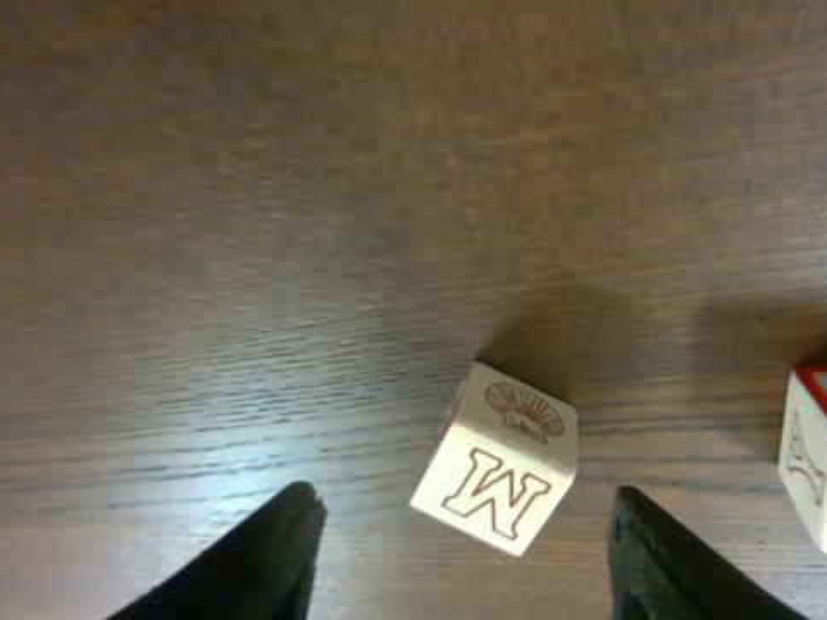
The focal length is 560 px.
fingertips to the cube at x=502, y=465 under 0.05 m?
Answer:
Yes
